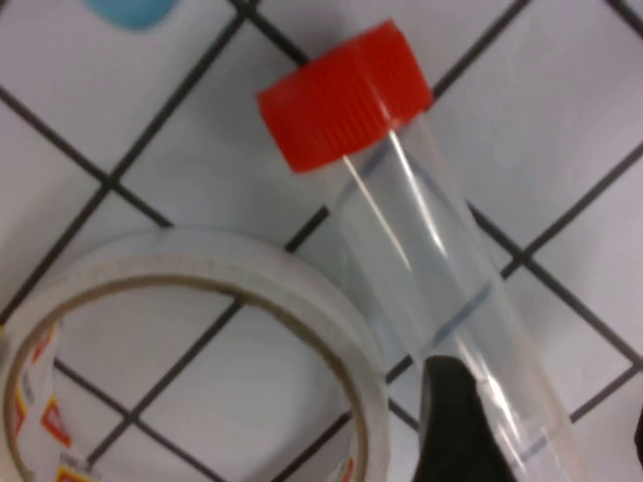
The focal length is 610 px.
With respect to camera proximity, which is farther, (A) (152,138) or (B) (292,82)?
(A) (152,138)

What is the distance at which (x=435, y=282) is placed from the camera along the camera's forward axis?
131 millimetres

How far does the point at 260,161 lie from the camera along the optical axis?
129 mm

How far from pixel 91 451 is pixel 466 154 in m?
0.117

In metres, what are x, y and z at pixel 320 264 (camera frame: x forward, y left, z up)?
(0.136, 0.001, -0.004)

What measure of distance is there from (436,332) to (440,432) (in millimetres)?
51

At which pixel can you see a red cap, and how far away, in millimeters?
(347, 95), 97 millimeters

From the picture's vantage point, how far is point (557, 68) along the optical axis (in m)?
0.120

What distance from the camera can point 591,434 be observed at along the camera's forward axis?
145 mm

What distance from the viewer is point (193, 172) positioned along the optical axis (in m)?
0.131

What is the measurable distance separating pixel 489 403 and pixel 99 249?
3.65 inches

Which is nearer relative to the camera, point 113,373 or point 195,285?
point 195,285

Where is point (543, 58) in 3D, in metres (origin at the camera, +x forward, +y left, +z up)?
(0.119, -0.042, 0.036)

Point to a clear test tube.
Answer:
(422, 260)

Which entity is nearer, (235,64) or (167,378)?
(235,64)

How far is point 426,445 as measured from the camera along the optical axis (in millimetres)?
81

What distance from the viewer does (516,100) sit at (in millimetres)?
122

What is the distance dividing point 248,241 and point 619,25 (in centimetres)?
8.4

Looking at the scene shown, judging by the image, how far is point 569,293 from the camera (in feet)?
0.441
